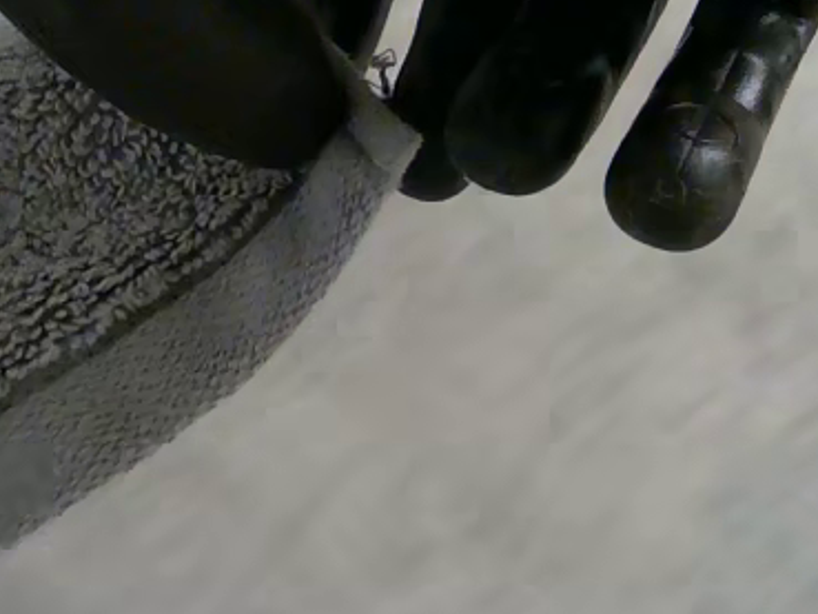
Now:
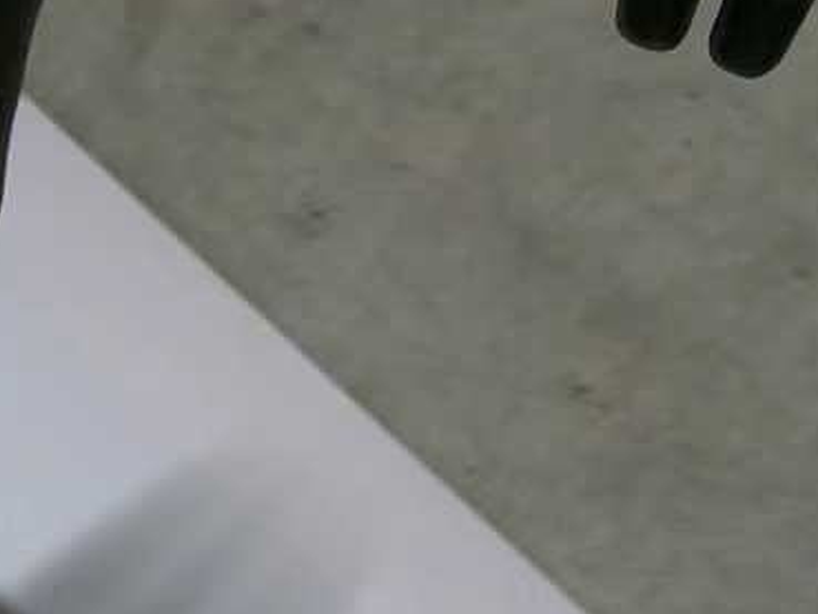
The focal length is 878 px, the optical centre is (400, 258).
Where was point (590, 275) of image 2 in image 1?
out of view
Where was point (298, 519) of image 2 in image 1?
out of view
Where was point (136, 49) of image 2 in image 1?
out of view
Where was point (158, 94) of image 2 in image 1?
out of view
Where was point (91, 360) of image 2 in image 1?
out of view
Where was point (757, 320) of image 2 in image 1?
out of view
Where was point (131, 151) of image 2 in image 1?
out of view
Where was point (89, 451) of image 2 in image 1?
out of view
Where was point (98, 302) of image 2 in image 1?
out of view
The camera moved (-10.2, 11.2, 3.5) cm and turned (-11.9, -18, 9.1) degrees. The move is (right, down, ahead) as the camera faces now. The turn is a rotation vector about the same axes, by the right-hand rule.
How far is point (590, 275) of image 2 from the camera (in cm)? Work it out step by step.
Match in image 1: out of view, so can't triangulate
Estimated depth ≈ 53.3 cm
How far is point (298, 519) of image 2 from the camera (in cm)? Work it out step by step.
Match in image 1: out of view, so can't triangulate
Estimated depth ≈ 44.7 cm
